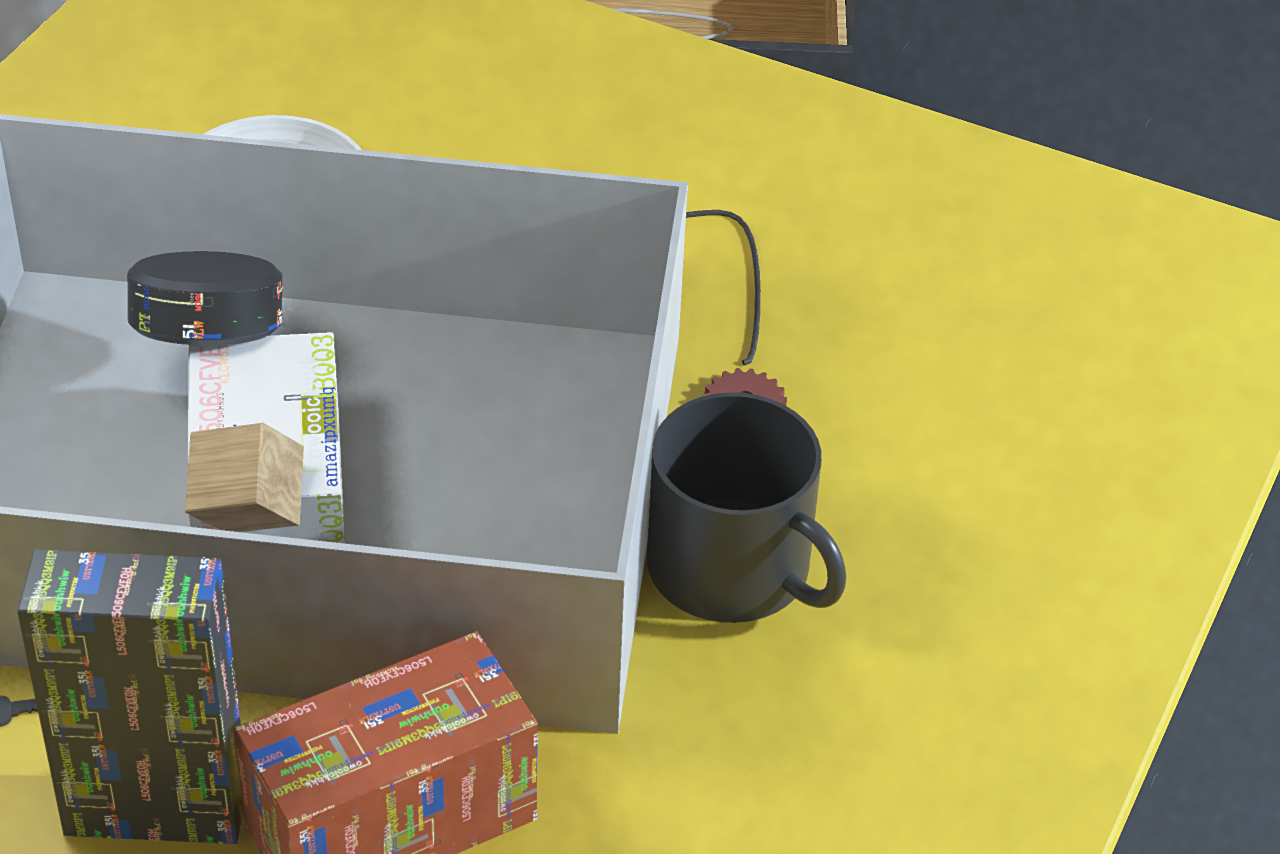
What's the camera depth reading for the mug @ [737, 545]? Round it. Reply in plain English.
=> The picture puts the mug @ [737, 545] at a depth of 139 cm.
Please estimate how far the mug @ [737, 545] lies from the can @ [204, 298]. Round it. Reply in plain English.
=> Measured in 3D, the distance from the mug @ [737, 545] to the can @ [204, 298] is 32 cm.
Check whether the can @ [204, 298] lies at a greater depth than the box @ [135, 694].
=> yes
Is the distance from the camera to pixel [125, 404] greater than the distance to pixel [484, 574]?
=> yes
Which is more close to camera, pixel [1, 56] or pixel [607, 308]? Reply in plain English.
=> Between pixel [1, 56] and pixel [607, 308], the one closer to the camera is pixel [607, 308].
